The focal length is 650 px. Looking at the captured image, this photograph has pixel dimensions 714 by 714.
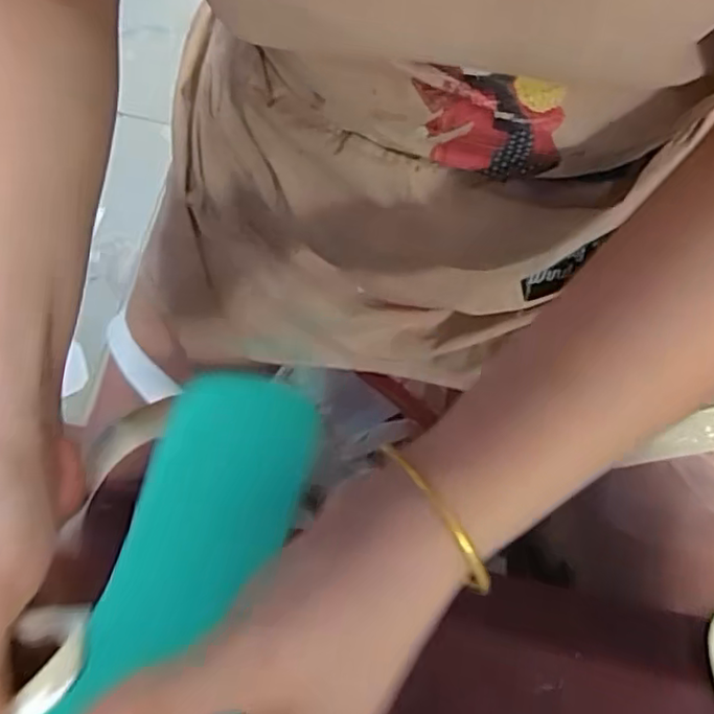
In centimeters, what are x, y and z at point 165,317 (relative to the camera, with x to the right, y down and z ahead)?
(-13.8, -3.1, 48.6)

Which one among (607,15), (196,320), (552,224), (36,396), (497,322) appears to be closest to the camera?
(607,15)

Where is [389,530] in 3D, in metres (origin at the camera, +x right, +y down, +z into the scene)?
(0.011, 0.051, 0.197)

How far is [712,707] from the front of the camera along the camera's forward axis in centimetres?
30.0

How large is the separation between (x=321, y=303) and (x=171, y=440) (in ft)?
0.71

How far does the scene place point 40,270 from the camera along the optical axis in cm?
24.9

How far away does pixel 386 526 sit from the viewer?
0.20 m

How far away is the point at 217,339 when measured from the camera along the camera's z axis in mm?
494

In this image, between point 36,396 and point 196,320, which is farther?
point 196,320

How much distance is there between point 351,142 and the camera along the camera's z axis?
0.32m

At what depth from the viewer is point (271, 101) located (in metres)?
0.34

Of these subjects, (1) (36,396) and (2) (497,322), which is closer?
(1) (36,396)

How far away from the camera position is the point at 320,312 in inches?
17.88

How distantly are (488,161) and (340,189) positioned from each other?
0.282 ft

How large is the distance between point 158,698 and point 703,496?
1.097ft

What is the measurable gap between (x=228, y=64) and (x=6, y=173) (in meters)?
0.20

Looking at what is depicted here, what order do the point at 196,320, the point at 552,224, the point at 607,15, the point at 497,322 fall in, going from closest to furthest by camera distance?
1. the point at 607,15
2. the point at 552,224
3. the point at 497,322
4. the point at 196,320

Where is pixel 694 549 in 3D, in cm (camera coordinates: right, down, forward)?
(20.2, 11.3, 37.7)

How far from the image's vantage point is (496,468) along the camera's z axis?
206 millimetres

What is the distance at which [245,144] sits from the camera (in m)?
0.40

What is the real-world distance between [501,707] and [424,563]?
167mm

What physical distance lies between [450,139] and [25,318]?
185 mm
